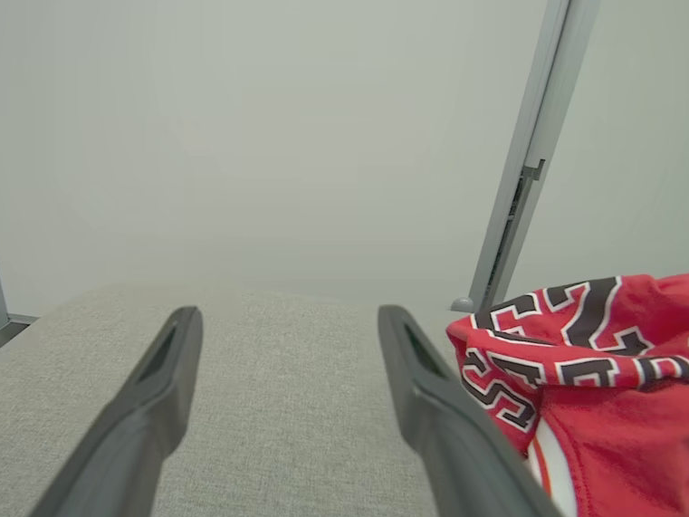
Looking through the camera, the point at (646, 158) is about 76.7 centimeters away.
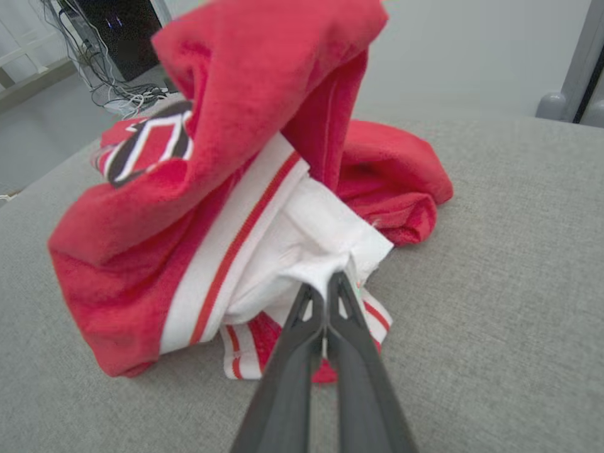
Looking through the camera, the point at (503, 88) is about 54.3 centimeters away.
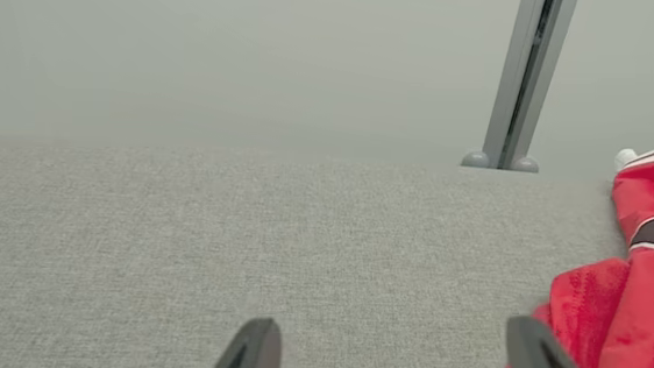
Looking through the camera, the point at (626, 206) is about 36.4 centimeters away.
